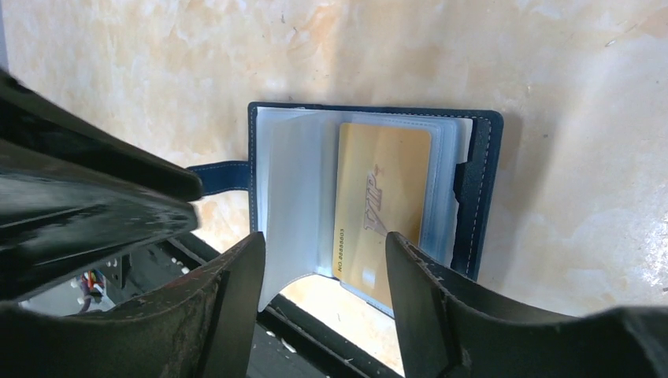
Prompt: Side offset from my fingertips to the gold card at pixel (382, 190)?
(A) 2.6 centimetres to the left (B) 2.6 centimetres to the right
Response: B

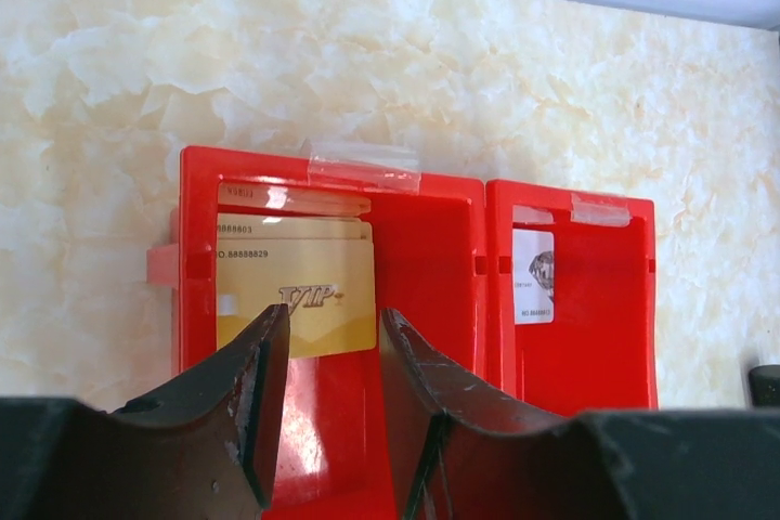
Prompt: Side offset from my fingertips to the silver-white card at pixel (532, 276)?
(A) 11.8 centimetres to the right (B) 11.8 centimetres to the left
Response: A

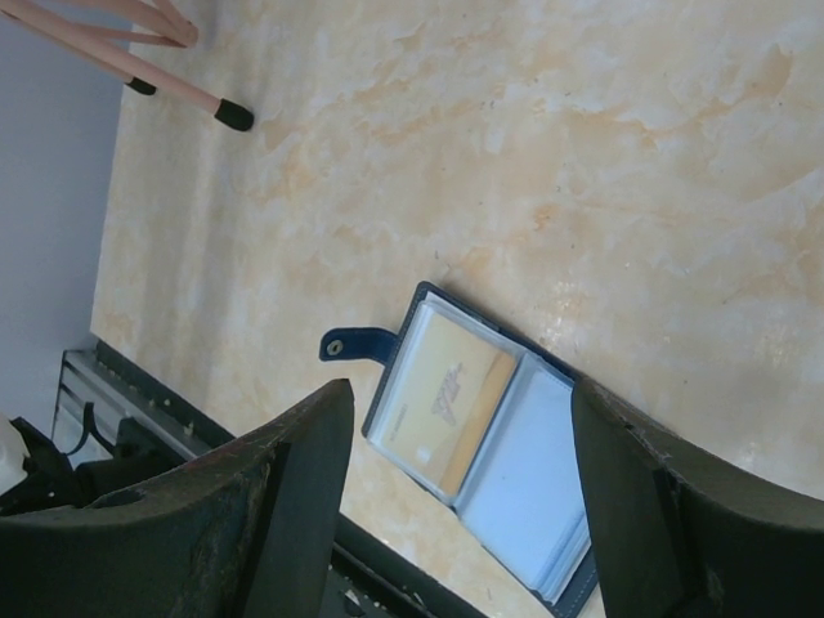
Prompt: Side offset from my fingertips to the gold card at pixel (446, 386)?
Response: 1.2 centimetres to the left.

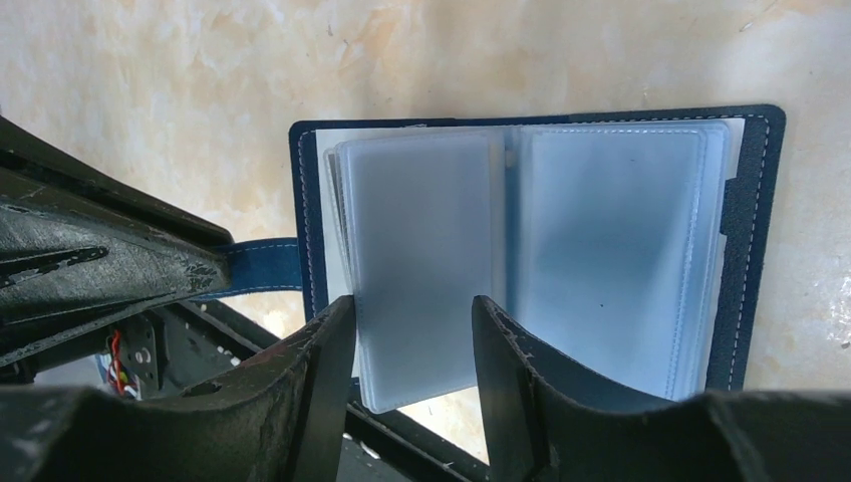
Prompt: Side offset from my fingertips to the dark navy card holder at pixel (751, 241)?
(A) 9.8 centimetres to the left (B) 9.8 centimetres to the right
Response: B

